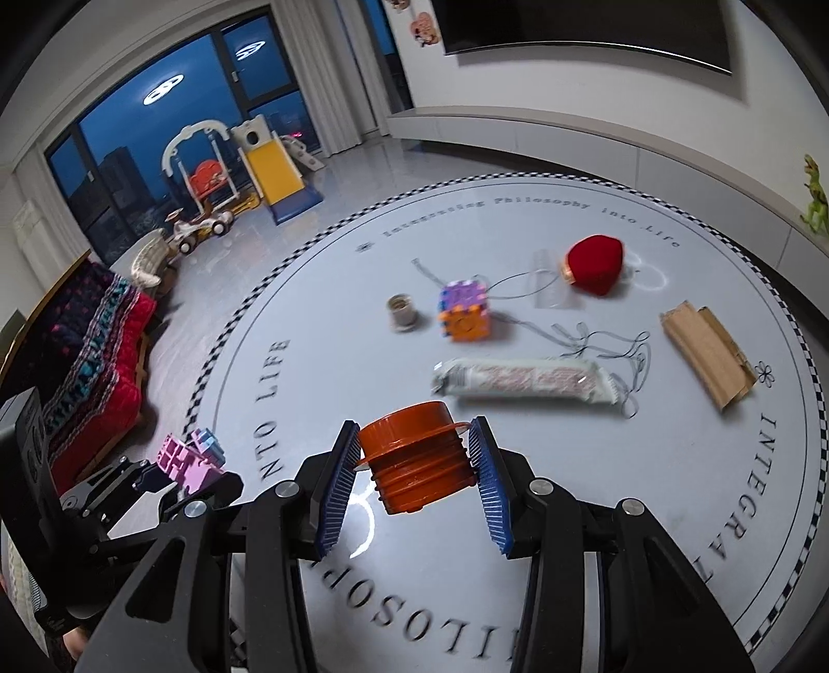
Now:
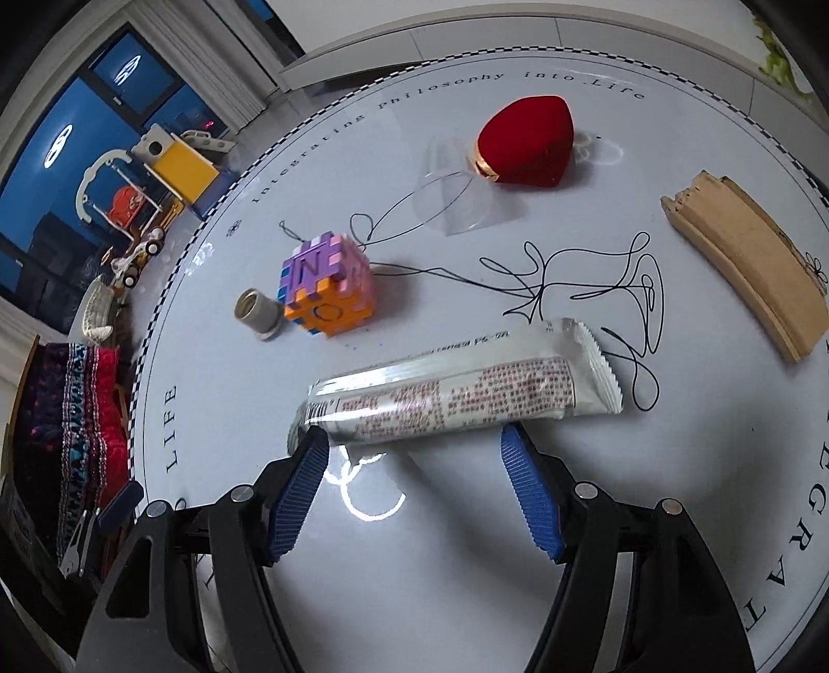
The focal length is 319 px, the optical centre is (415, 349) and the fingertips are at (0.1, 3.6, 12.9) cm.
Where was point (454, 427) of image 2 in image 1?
[535, 392]
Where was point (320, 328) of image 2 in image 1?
[452, 334]
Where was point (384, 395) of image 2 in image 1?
[503, 369]
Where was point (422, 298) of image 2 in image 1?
[516, 336]
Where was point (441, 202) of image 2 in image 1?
[535, 286]
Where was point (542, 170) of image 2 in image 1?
[598, 284]
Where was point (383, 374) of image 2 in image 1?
[502, 362]
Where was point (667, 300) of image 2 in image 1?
[650, 367]
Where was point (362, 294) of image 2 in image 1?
[487, 322]
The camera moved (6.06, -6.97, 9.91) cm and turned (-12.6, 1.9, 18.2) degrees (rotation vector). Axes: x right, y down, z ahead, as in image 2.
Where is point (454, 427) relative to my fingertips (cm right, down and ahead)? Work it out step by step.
In image 1: (535, 392)
Lens distortion: small
Without the rotation = (535, 392) rotated by (12.6, -1.9, -18.2) degrees = (520, 285)
Shift in y = 285 − 427 = -142 px
Pixels from centre = 285 − 349 = -64 px
Depth = (focal length × move down − pixels from centre × move ahead) / shift = (319 × (-6.97) − (-64) × 9.91) / (-142) = (-2223.43 − (-634.24)) / (-142) = -1589.19 / (-142) = 11.2 cm
Right of the camera = (x − centre x) × depth / focal length = (454 − 415) × 11.2 / 319 = 1.4 cm
Down from the camera = (y − centre y) × depth / focal length = (427 − 349) × 11.2 / 319 = 2.7 cm
Offset = (right, down, depth) − fingertips = (1.4, 2.7, 11.2) − (0.1, 3.6, 12.9) = (1.3, -0.9, -1.7) cm
Would the fingertips close on that exact spot? maybe
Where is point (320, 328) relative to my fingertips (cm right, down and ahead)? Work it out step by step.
In image 1: (452, 334)
Lens distortion: small
Without the rotation = (452, 334) rotated by (12.6, -1.9, -18.2) degrees = (425, 253)
Shift in x = 425 − 320 = 105 px
Pixels from centre = 425 − 415 = 10 px
Depth = (focal length × move right − pixels from centre × move ahead) / shift = (319 × 6.06 − 10 × 9.91) / 105 = (1933.14 − 99.1) / 105 = 1834.04 / 105 = 17.5 cm
Right of the camera ≈ -5.4 cm
Down from the camera ≈ -1.1 cm
Offset = (right, down, depth) − fingertips = (-5.4, -1.1, 17.5) − (0.1, 3.6, 12.9) = (-5.5, -4.7, 4.6) cm
Would the fingertips close on that exact spot? no
